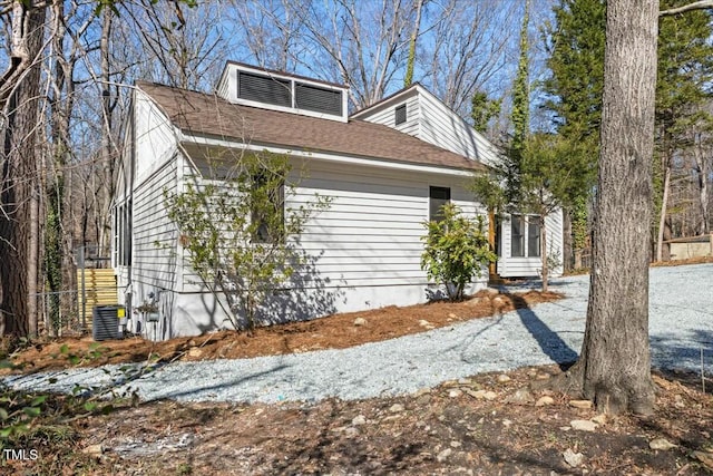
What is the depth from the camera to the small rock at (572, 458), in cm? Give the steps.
Edges: (562, 457), (583, 457)
Physical span parallel to the image plane ≈ 11.6 cm
Apparent span = 583 - 562 = 21 px
Focal length ≈ 460 px
Distance from the camera = focal length * physical span / apparent span = 460 * 11.6 / 21 = 254.1 cm
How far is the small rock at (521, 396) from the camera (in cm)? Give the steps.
Edges: (505, 403), (530, 393)
Physical span parallel to the image plane ≈ 20.1 cm
Apparent span = sqrt((530 - 505)^2 + (403 - 393)^2) = 27 px
Distance from the camera = focal length * physical span / apparent span = 460 * 20.1 / 27 = 342.4 cm
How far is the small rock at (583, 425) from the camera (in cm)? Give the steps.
Edges: (569, 423), (598, 426)
Physical span parallel to the image plane ≈ 17.7 cm
Apparent span = sqrt((598 - 569)^2 + (426 - 423)^2) = 29 px
Distance from the camera = focal length * physical span / apparent span = 460 * 17.7 / 29 = 280.8 cm
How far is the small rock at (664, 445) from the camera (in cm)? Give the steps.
Edges: (648, 444), (676, 445)
Physical span parallel to the image plane ≈ 15.6 cm
Apparent span = sqrt((676 - 648)^2 + (445 - 444)^2) = 28 px
Distance from the camera = focal length * physical span / apparent span = 460 * 15.6 / 28 = 256.3 cm
